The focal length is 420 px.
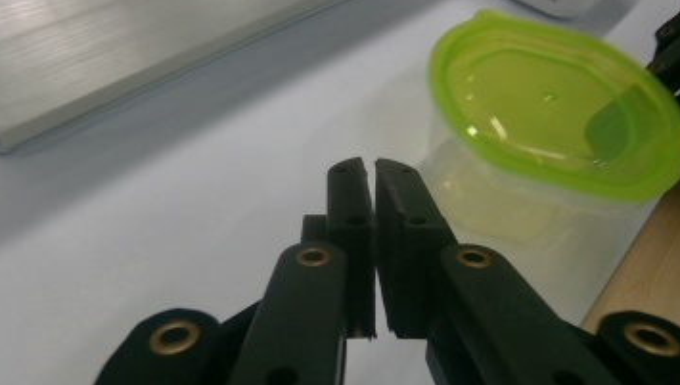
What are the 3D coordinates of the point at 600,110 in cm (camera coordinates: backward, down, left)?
(-18.0, -3.6, -11.3)

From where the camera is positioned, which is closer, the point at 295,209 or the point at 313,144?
the point at 295,209

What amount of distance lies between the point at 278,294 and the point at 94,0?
0.269 metres

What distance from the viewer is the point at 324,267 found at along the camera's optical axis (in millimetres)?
74

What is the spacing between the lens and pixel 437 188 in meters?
0.215

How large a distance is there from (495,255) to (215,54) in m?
0.226

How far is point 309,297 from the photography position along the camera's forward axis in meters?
0.066

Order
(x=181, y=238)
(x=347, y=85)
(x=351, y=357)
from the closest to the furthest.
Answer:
(x=351, y=357) < (x=181, y=238) < (x=347, y=85)

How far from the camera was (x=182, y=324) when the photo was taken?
62 mm

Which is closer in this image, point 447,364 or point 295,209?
point 447,364

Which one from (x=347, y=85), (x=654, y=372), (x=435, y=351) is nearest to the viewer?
(x=654, y=372)

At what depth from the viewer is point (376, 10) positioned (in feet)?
1.019

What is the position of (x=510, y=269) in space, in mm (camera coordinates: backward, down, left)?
(-72, 13, -30)

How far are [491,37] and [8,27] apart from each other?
10.09 inches

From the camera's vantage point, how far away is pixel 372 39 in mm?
288

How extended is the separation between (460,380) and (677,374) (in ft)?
0.096

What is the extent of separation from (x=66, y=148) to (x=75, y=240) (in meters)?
0.056

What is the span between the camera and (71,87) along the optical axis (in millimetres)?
207

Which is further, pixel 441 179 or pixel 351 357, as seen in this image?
pixel 441 179

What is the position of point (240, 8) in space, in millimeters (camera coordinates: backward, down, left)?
(-265, -116, 63)

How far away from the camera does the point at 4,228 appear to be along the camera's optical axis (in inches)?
6.79

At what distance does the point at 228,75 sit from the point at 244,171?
7.6 cm

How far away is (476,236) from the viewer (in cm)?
20.1
